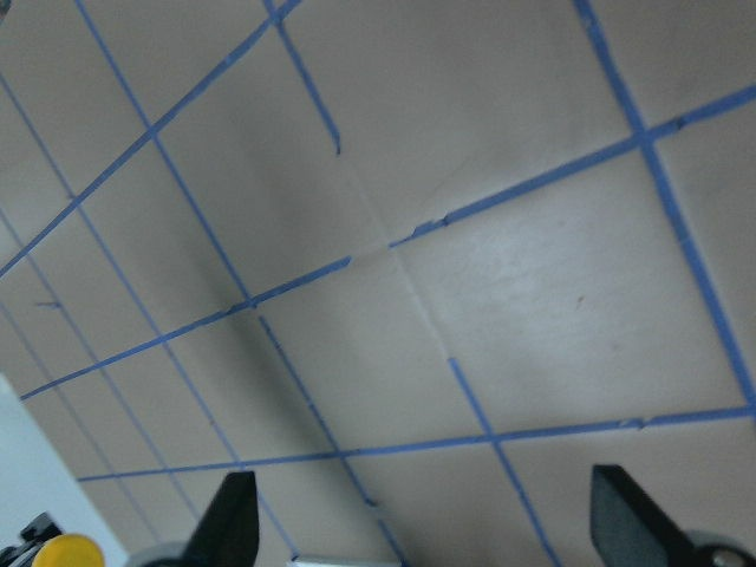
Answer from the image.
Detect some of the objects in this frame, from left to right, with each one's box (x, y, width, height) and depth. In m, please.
white panel: [0, 0, 142, 193], 0.711 m
white panel: [34, 214, 120, 145], 0.889 m
white panel: [60, 371, 98, 100], 1.075 m
white panel: [85, 146, 157, 185], 0.745 m
white panel: [107, 347, 123, 120], 0.931 m
white panel: [163, 32, 216, 262], 0.593 m
white panel: [171, 312, 159, 148], 0.781 m
white panel: [258, 461, 137, 100], 0.822 m
white panel: [262, 254, 218, 194], 0.630 m
white panel: [287, 0, 339, 240], 0.468 m
white panel: [353, 445, 197, 122], 0.663 m
white panel: [400, 155, 342, 275], 0.476 m
white panel: [507, 419, 249, 148], 0.485 m
white panel: [594, 0, 162, 124], 0.368 m
white panel: [659, 105, 97, 271], 0.383 m

